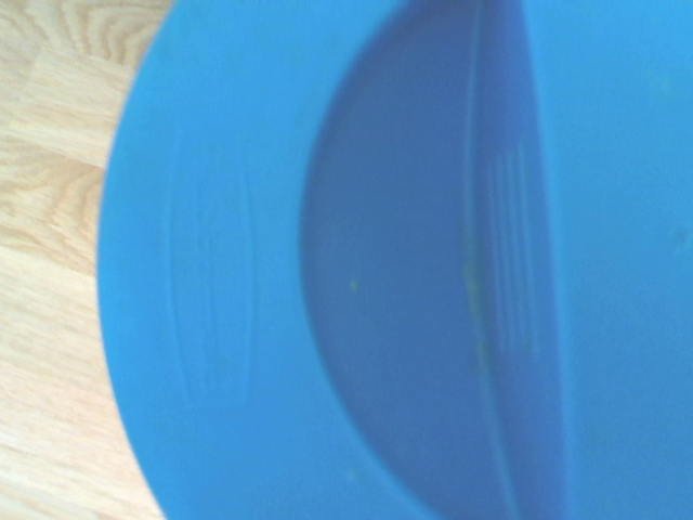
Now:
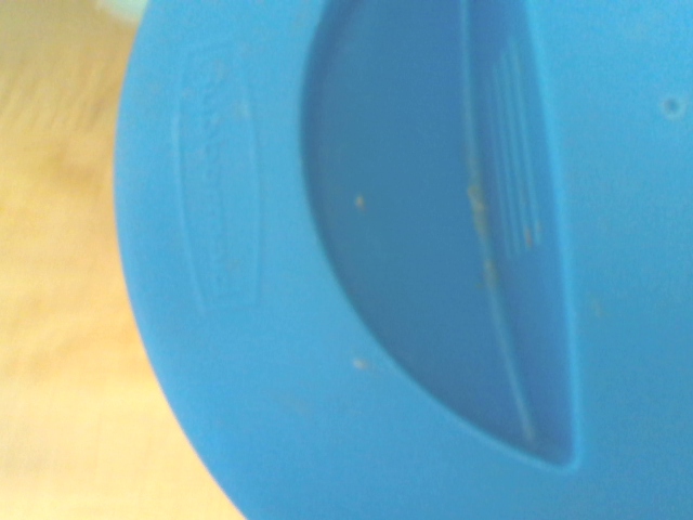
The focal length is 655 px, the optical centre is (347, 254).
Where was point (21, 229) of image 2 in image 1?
out of view
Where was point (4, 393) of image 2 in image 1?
out of view
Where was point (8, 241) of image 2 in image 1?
out of view
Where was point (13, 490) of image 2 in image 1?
out of view
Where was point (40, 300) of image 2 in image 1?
out of view
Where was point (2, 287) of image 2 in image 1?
out of view
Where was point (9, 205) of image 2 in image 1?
out of view
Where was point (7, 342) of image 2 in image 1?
out of view
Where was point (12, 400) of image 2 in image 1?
out of view
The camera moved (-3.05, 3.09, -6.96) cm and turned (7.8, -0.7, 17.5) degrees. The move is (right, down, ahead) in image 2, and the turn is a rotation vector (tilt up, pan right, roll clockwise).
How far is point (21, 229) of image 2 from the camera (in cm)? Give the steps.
Match in image 1: out of view, so can't triangulate
Depth by eye ≈ 39.6 cm
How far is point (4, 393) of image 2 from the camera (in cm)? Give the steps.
Match in image 1: out of view, so can't triangulate
Depth by eye ≈ 37.8 cm
